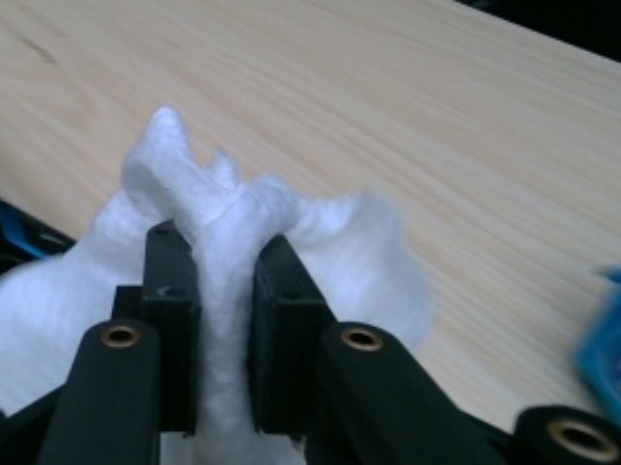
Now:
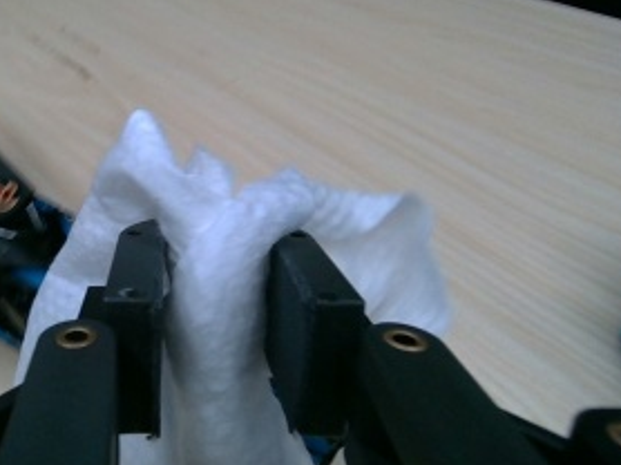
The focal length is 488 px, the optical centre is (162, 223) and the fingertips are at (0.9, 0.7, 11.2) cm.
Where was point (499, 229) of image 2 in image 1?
[458, 244]
